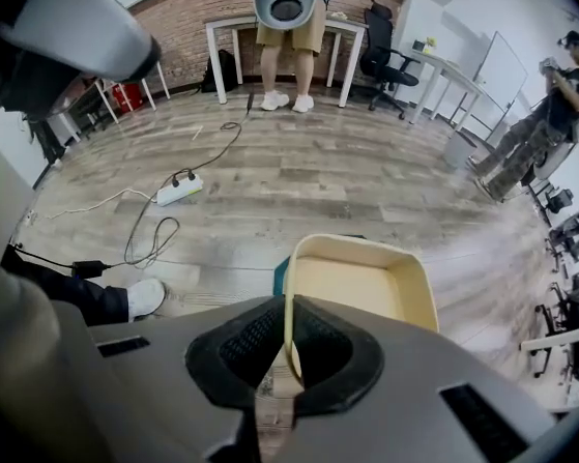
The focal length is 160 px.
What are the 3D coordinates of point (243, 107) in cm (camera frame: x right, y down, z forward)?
(-40.7, -109.2, 111.4)

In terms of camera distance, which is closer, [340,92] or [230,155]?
[230,155]

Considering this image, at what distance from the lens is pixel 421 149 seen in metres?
0.99

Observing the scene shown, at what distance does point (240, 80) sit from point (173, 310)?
2450mm

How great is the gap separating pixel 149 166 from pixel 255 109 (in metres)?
0.94

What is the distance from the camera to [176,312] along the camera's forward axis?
1.451 ft

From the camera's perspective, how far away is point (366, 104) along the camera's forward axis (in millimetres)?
1354

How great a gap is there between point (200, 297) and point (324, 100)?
1858 millimetres

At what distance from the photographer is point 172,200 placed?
627 millimetres

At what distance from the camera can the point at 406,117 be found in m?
1.33

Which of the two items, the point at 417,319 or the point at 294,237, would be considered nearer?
the point at 417,319

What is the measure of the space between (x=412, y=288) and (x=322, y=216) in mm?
506

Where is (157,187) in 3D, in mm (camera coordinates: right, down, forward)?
(-705, -220, 672)

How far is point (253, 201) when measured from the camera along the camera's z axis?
25.82 inches

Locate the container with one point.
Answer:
(360, 287)

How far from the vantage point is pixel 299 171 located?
753 mm

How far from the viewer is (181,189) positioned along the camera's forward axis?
63.6cm

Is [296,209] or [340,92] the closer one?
[296,209]
